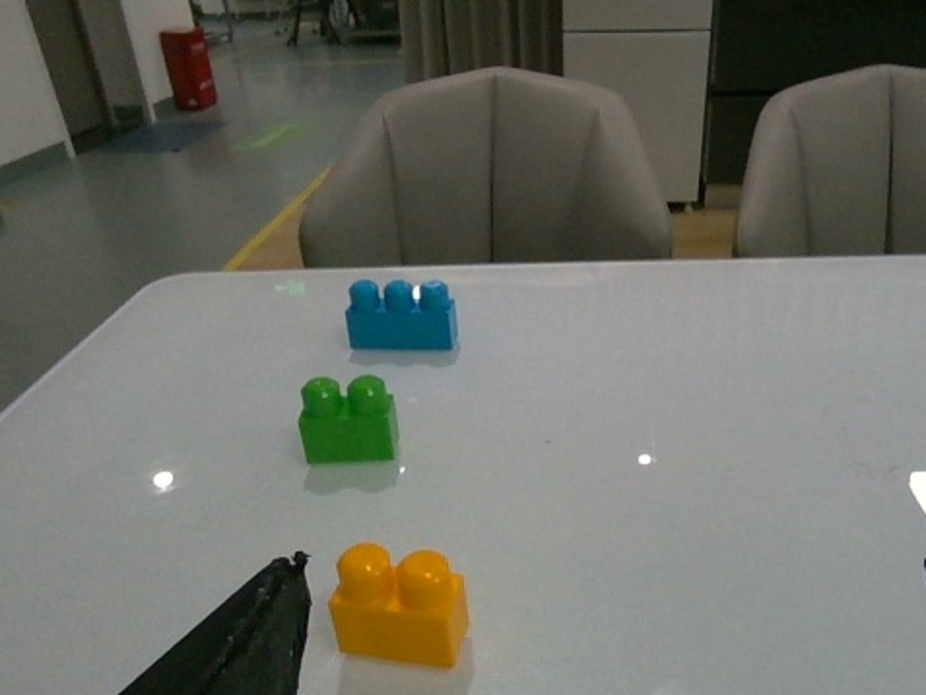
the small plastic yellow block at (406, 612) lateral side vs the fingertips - left
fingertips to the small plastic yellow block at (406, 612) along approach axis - 7.8in
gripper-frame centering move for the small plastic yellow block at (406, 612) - left 2.7in / down 8.7in
